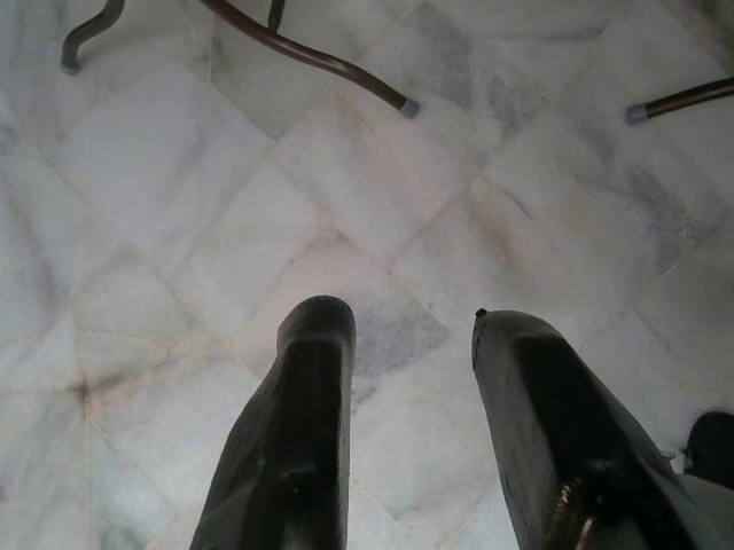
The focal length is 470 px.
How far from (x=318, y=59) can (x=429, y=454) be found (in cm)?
57.6

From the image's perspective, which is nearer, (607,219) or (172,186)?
(607,219)

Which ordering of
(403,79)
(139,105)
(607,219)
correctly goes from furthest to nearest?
(139,105) > (403,79) > (607,219)

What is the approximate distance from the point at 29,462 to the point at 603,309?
3.023ft

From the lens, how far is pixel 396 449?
2.179 feet

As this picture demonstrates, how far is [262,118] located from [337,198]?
0.198 m

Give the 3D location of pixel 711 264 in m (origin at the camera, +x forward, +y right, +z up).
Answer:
(0.641, 0.471, 0.013)

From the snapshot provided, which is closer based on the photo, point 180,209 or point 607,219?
point 607,219

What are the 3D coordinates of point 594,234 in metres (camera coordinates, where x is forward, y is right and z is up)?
(0.668, 0.322, 0.057)

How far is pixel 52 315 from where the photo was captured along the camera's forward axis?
0.785m

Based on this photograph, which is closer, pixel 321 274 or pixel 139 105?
pixel 321 274

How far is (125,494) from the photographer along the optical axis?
718 millimetres

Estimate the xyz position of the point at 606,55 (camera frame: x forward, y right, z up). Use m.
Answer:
(0.709, 0.360, 0.334)

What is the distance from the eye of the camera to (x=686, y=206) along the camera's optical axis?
656 mm

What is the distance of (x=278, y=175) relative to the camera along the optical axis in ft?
2.470

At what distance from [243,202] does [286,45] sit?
0.247 m

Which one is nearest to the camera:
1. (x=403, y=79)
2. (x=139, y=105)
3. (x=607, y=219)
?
(x=607, y=219)

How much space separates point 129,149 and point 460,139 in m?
0.576

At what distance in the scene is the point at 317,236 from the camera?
727 mm

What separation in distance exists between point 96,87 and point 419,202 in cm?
64.2

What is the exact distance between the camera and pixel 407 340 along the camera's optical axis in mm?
684

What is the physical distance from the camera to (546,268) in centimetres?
67.1

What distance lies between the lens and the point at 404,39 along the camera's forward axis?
0.754m
